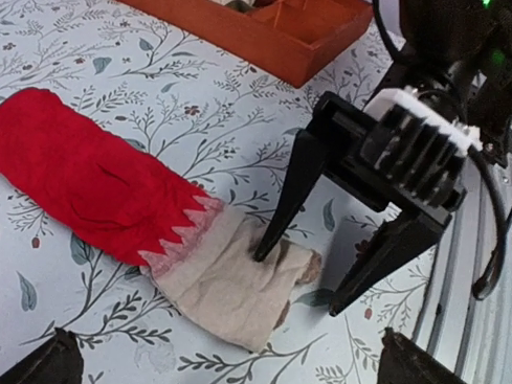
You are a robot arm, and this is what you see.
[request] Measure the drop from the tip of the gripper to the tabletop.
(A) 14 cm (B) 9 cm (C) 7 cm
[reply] B
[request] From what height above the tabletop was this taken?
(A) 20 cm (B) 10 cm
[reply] A
